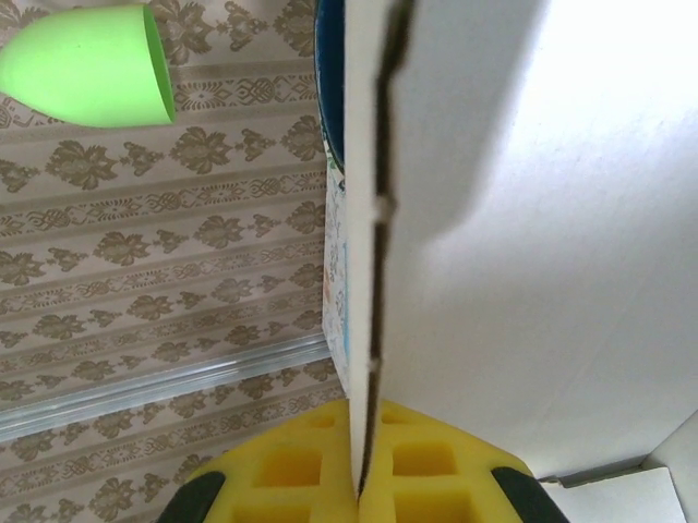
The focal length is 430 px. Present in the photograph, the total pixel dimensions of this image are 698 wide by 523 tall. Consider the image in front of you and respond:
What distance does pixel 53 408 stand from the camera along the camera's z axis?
785 millimetres

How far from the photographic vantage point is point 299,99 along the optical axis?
0.514m

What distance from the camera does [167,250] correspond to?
0.624 m

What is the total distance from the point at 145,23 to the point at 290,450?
31.1 cm

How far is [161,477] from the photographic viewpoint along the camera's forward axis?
2.447 ft

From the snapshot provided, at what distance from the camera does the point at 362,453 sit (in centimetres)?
6.6

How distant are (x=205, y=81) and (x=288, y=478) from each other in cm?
48.1

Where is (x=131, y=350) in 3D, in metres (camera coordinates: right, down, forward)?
(-0.399, 0.161, 0.764)

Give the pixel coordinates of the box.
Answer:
[525,217]

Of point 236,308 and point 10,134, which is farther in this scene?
point 236,308

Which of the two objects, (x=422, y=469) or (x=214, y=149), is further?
(x=214, y=149)

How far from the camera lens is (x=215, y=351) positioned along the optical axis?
852 millimetres

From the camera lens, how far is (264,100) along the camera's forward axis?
0.502 meters

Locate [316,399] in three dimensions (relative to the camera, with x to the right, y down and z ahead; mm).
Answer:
(-72, 280, 863)

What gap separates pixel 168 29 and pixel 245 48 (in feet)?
0.252

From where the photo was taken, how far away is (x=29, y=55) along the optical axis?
27.1 centimetres

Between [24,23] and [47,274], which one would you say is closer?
[24,23]

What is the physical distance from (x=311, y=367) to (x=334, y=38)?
2.566 feet
